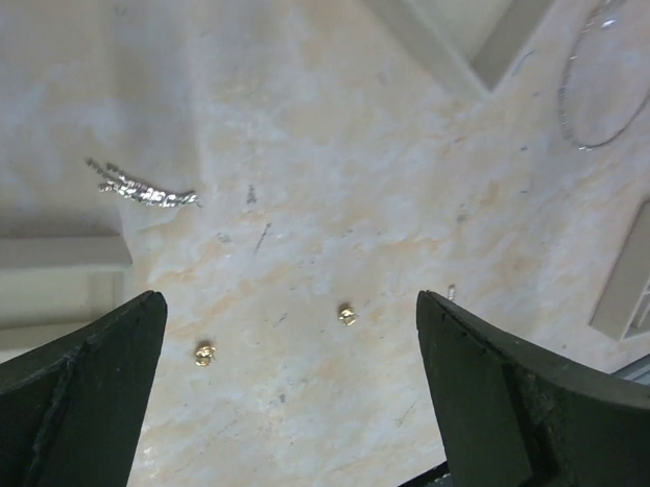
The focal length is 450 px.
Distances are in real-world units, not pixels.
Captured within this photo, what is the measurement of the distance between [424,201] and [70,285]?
8.03 inches

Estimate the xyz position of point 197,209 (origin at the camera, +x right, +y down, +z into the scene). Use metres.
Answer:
(-0.062, -0.016, 0.213)

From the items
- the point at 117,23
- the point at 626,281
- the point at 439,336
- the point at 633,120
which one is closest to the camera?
the point at 439,336

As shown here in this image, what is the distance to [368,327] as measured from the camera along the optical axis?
310 millimetres

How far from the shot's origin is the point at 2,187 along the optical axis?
16.6cm

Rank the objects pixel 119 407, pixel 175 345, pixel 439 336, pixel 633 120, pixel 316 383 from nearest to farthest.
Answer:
pixel 119 407 → pixel 439 336 → pixel 175 345 → pixel 316 383 → pixel 633 120

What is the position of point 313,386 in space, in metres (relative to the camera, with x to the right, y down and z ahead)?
(-0.008, 0.097, 0.306)

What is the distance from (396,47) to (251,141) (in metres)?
0.09

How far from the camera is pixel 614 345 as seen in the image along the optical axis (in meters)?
0.53

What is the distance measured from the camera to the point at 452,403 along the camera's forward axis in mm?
117

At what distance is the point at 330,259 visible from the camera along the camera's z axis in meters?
0.27

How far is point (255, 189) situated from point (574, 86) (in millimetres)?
235

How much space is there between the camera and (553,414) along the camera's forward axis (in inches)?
2.90

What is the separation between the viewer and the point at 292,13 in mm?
198

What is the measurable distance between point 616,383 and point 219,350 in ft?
0.69

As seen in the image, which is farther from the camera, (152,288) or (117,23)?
(152,288)

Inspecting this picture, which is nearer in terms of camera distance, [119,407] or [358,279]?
[119,407]

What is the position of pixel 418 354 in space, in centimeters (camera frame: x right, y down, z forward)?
(7.1, 8.4, 35.0)

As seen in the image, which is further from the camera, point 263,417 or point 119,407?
point 263,417

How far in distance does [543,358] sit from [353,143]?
170 millimetres

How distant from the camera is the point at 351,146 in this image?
0.24 m

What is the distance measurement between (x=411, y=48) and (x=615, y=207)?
273 millimetres

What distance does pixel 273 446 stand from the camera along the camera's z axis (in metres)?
0.31
